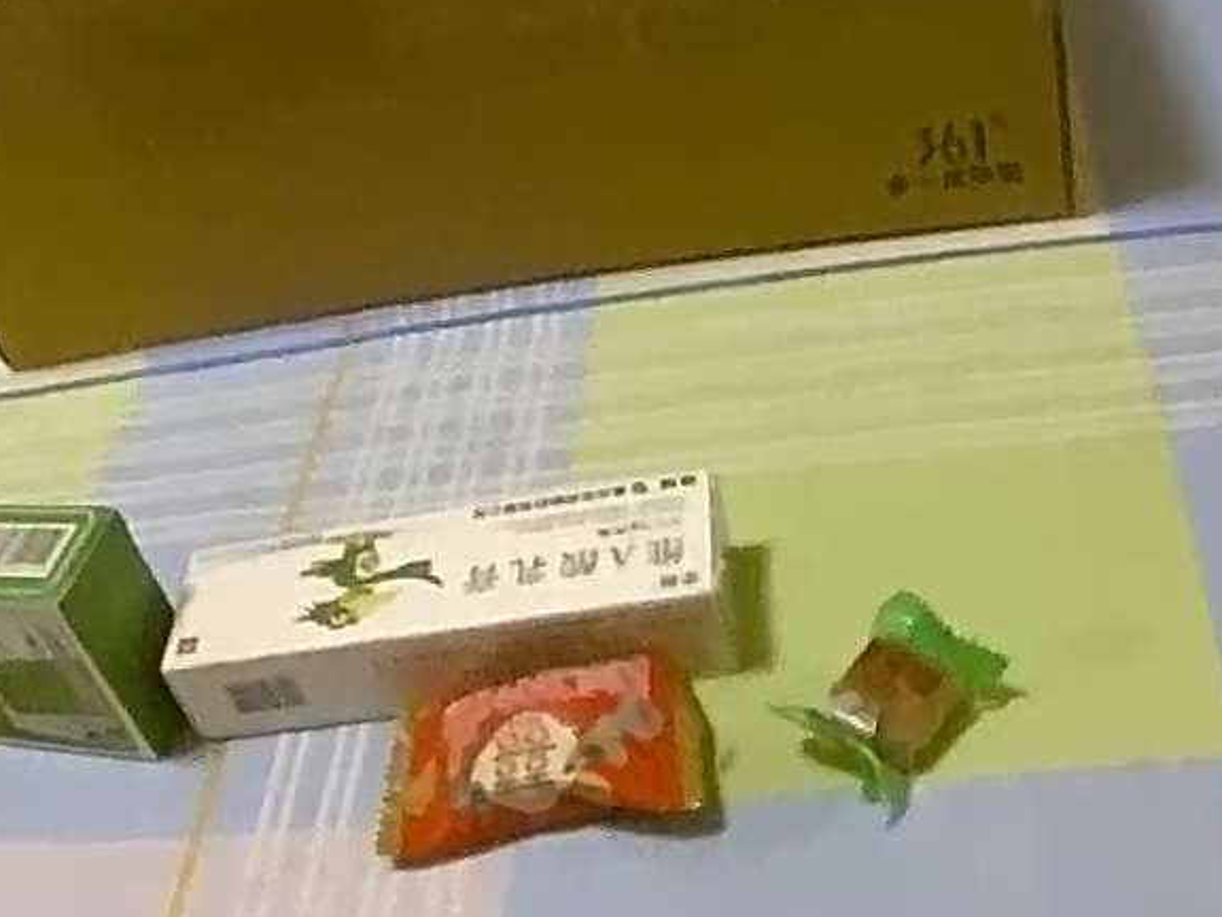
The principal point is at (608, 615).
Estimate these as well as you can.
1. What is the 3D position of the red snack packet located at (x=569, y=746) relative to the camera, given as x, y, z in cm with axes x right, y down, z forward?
[-1.2, 2.4, 32.2]
